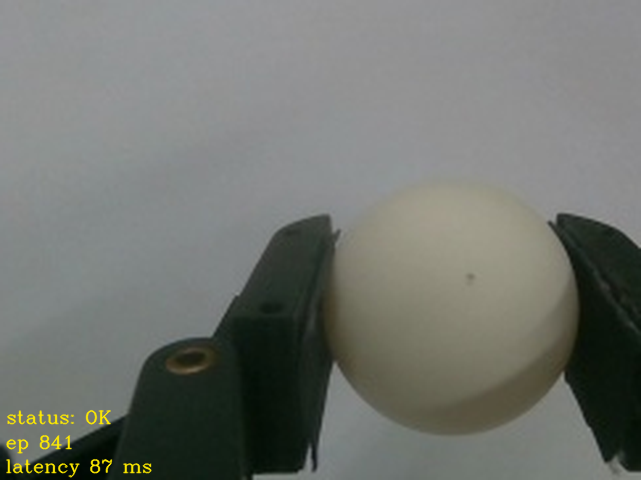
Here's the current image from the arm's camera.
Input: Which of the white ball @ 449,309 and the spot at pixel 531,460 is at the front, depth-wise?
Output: The white ball @ 449,309.
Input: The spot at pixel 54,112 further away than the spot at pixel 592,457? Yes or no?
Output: Yes.
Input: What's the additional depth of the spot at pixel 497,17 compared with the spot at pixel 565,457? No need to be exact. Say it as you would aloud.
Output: Five inches.
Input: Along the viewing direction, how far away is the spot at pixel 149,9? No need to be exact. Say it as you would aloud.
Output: Eleven inches.
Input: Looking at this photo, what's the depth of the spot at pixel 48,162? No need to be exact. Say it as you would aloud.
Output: Eight inches.
